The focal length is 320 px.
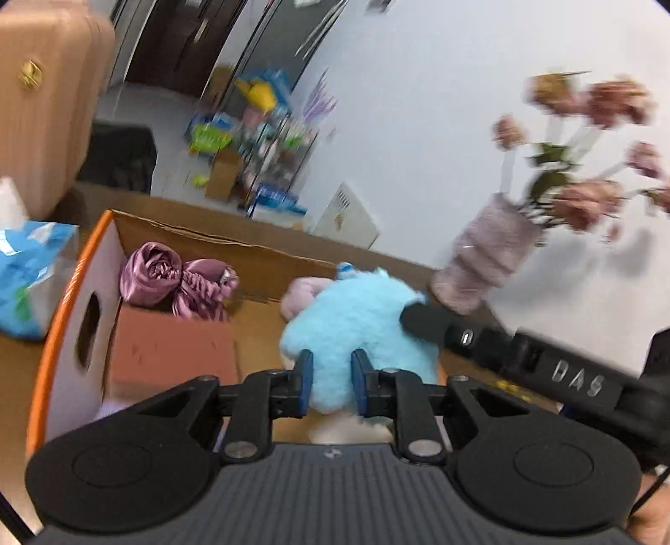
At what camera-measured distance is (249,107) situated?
7.299 feet

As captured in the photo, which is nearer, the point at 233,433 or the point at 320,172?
the point at 233,433

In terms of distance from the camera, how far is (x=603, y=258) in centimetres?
49.8

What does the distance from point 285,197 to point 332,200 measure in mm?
434

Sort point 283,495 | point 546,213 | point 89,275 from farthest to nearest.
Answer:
point 546,213 > point 89,275 > point 283,495

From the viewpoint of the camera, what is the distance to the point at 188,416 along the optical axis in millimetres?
67

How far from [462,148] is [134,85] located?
4227 mm

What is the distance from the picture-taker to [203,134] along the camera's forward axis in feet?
7.143

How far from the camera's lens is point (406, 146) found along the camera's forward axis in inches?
44.67

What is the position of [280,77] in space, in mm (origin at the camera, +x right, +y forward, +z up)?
(-405, 2019, 1460)

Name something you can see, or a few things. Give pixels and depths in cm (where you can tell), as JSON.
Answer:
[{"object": "fluffy light-blue plush toy", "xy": [357, 332], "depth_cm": 14.9}, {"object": "purple satin scrunchie", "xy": [167, 280], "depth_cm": 24.4}, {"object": "open orange-edged cardboard box", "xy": [61, 310]}]

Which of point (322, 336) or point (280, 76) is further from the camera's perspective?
point (280, 76)

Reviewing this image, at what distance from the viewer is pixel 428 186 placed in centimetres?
101.2

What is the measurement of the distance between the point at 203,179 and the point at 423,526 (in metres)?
2.235

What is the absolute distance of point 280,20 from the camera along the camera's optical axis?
76.48 inches

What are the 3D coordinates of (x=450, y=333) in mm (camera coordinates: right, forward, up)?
(46, 118, -24)

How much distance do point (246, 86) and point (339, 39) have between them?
808 mm

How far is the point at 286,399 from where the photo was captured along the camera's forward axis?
90mm
